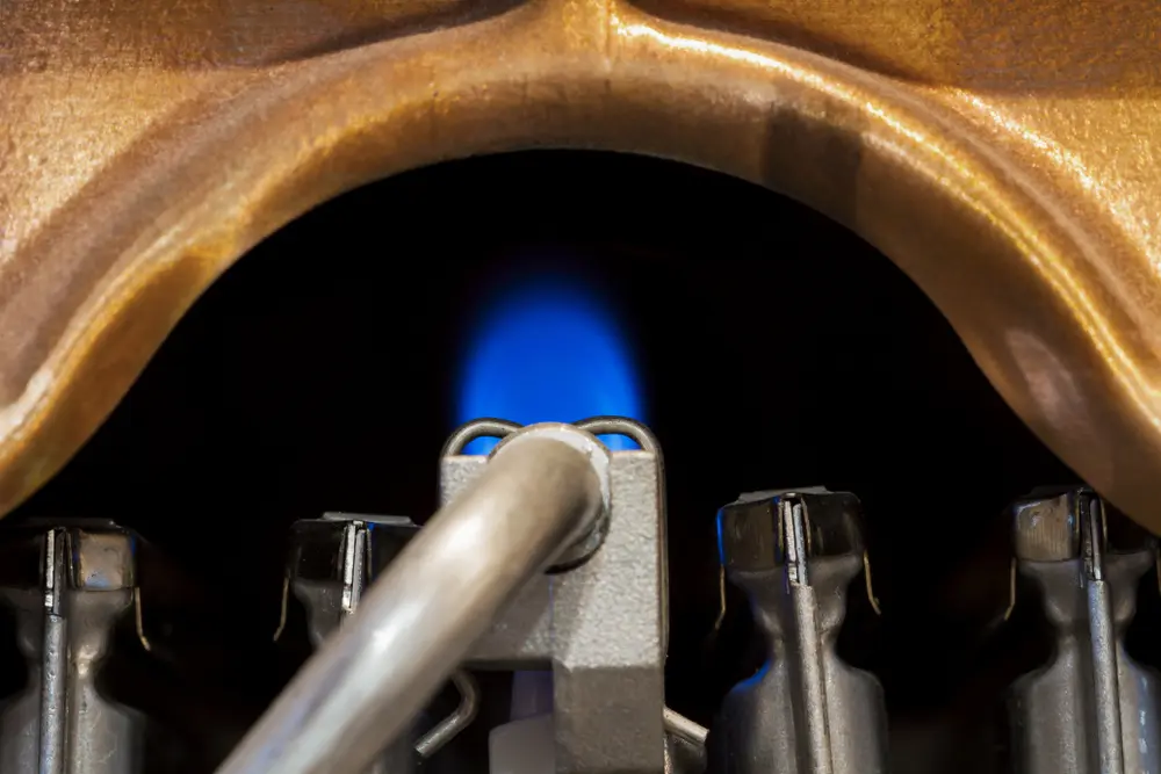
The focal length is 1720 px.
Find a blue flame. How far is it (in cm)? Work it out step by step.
Location: (547, 361)
Edges: (466, 363), (631, 359)
Apparent size = √((631 − 466)² + (363 − 359)²) = 165 px
Physical size ≈ 1.2 cm
Depth = focal length × physical size / apparent size = 1720 × 1.2 / 165 = 12.5 cm
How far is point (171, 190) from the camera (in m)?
0.10
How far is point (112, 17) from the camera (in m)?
0.10
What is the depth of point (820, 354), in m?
0.13
